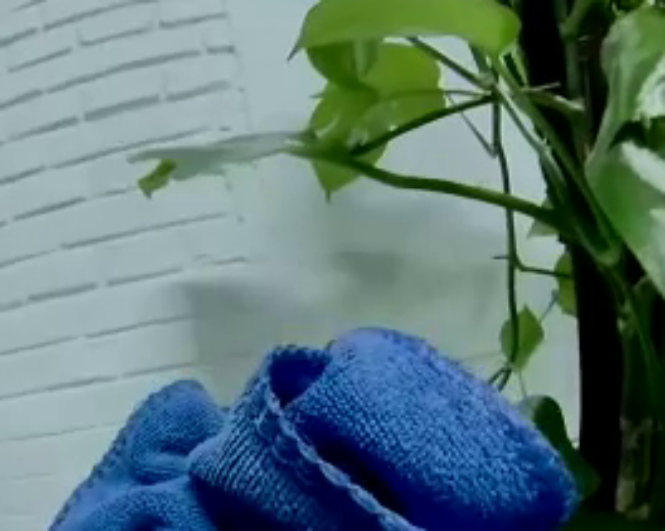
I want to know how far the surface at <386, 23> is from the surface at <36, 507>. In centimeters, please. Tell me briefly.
The distance separating the surface at <386, 23> and the surface at <36, 507> is roughly 75.1 cm.

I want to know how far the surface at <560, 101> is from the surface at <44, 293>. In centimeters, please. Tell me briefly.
The distance separating the surface at <560, 101> and the surface at <44, 293> is roughly 64.0 cm.

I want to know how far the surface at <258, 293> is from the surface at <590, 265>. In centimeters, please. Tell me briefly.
The distance separating the surface at <258, 293> and the surface at <590, 265> is roughly 40.4 cm.

